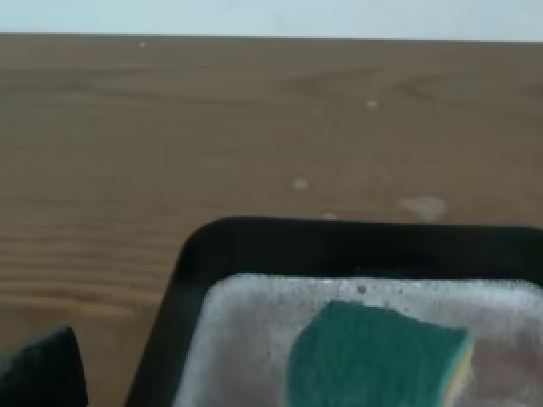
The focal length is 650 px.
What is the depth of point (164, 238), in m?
0.37
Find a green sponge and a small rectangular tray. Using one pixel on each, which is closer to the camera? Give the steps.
Green sponge: pixel (378, 366), depth ≈ 25.7 cm
Small rectangular tray: pixel (302, 248), depth ≈ 32.4 cm
Depths: 25.7 < 32.4
Answer: green sponge
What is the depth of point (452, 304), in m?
0.32
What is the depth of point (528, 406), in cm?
27.0
